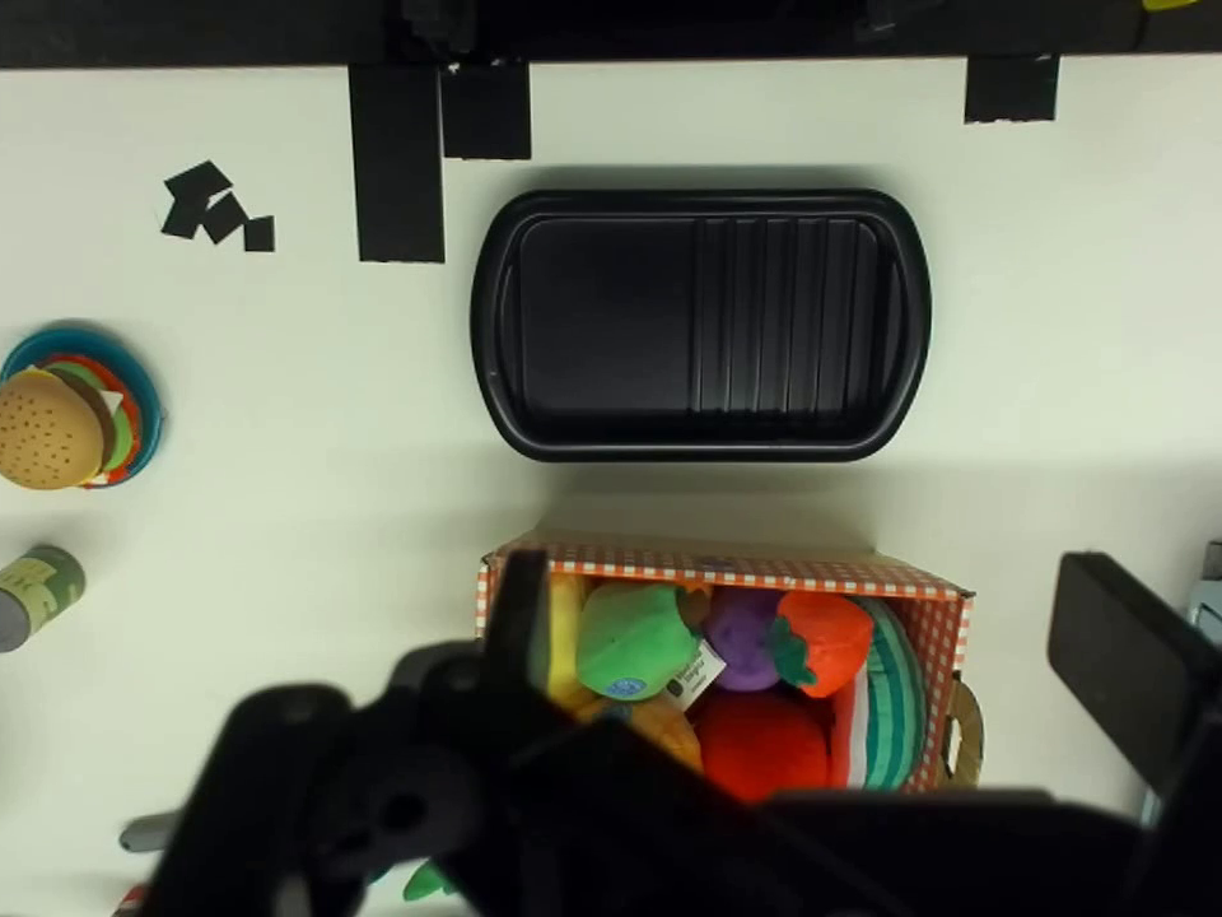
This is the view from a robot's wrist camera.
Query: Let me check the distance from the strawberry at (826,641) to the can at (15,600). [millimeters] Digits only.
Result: 465
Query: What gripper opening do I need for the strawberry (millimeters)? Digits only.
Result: 50
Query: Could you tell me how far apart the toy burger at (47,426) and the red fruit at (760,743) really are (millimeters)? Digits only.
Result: 430
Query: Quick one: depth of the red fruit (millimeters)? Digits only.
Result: 521
